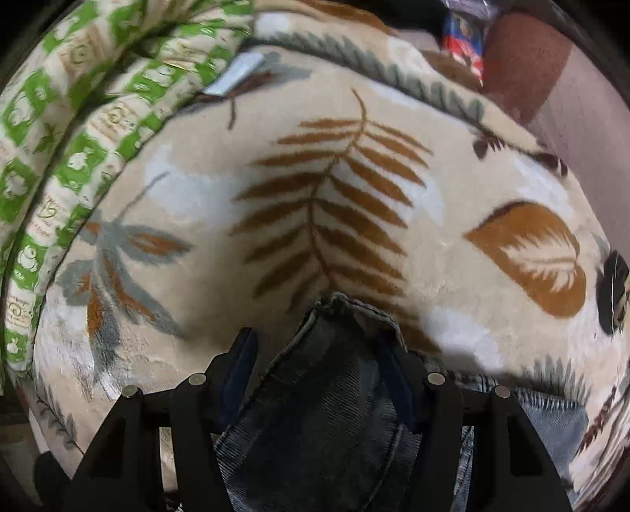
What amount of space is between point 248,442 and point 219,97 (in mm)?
237

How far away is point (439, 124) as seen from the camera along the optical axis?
0.15 meters

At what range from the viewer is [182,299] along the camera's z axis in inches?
4.46

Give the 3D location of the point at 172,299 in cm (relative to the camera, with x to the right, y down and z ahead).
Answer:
(-7.6, 1.6, 11.3)

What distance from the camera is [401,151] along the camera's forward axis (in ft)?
0.46

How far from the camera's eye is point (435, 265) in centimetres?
12.2

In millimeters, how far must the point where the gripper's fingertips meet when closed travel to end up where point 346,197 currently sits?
79

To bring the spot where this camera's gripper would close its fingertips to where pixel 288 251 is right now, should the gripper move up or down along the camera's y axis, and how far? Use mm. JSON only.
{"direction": "up", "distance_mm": 46}

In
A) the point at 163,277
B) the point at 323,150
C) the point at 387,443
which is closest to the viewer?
the point at 387,443

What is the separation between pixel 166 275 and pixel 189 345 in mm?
41

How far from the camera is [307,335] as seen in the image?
110 millimetres

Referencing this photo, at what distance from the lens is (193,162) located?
135 millimetres

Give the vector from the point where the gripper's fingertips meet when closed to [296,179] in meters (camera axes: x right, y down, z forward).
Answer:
(-0.011, -0.088, 0.002)

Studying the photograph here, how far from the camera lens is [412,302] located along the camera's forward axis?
0.12 metres

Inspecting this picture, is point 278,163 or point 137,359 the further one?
point 278,163

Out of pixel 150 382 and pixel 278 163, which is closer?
pixel 150 382

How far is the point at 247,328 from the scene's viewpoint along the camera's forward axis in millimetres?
108

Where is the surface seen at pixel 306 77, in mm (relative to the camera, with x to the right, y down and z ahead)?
(-6, -159, 153)

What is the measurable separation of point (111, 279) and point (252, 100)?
0.529 feet

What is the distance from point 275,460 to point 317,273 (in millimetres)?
94

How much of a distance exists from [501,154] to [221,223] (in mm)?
230

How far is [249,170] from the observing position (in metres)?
0.13

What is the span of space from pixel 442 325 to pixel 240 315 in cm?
10.5

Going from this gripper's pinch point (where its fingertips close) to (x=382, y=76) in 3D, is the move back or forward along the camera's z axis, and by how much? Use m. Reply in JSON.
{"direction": "forward", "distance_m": 0.024}

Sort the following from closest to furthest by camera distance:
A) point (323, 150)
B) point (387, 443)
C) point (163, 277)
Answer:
point (387, 443) < point (163, 277) < point (323, 150)

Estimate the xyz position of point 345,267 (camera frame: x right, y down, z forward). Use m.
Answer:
(0.016, -0.001, 0.120)

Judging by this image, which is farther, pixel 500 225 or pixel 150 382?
pixel 500 225
